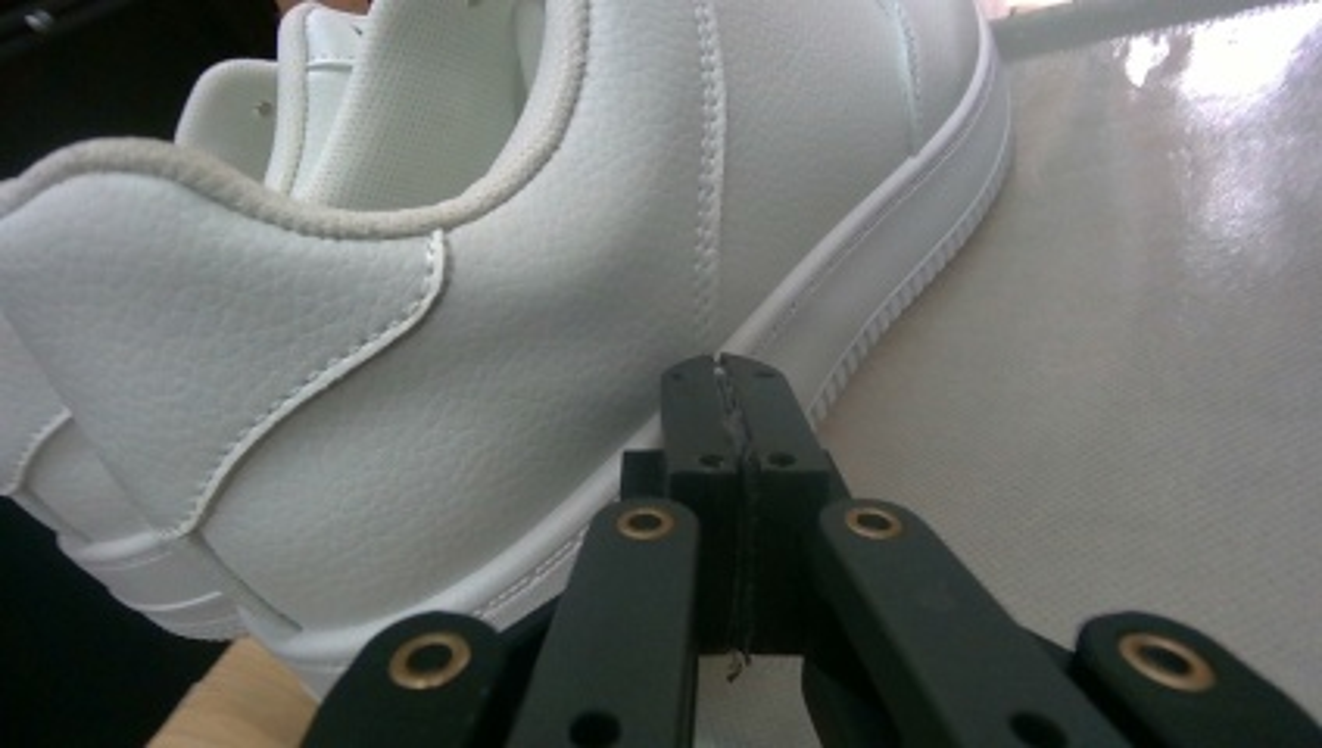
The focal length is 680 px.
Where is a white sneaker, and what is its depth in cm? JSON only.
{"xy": [350, 356], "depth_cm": 10.1}
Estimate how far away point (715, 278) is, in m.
0.108
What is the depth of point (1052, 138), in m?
0.194
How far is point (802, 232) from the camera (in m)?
0.137
